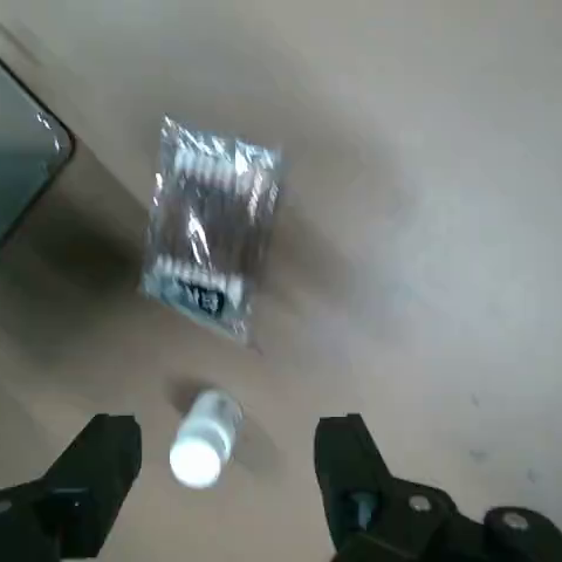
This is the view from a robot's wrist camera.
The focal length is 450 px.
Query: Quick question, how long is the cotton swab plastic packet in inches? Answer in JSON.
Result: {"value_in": 4.4}
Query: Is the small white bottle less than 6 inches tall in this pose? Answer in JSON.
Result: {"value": true}
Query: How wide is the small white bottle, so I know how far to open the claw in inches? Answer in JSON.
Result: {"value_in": 1.3}
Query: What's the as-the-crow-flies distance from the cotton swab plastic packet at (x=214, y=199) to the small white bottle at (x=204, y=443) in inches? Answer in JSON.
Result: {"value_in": 5.5}
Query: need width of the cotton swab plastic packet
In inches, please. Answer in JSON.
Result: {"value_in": 2.9}
